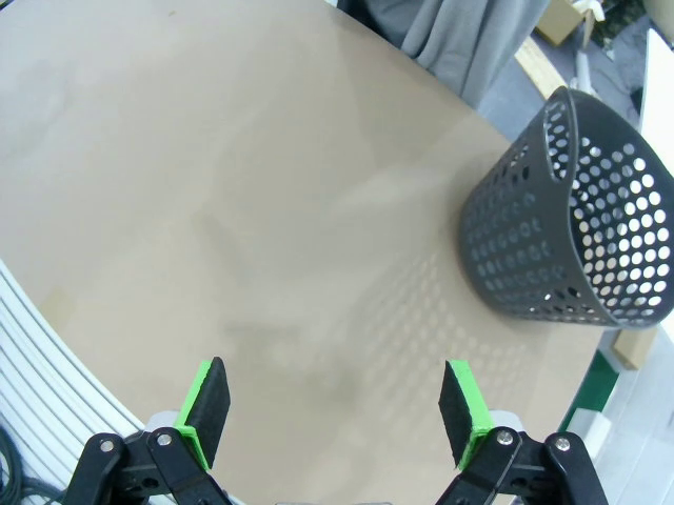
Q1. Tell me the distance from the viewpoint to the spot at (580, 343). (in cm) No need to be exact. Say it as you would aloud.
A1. forty-eight centimetres

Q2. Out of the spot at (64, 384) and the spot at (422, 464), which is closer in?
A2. the spot at (64, 384)

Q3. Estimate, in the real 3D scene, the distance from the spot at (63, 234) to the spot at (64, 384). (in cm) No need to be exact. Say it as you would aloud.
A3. seventeen centimetres

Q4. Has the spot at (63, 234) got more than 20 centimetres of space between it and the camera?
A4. yes

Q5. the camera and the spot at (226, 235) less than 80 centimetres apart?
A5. yes

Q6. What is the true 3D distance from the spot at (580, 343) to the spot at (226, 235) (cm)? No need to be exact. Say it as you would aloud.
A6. fifty-one centimetres

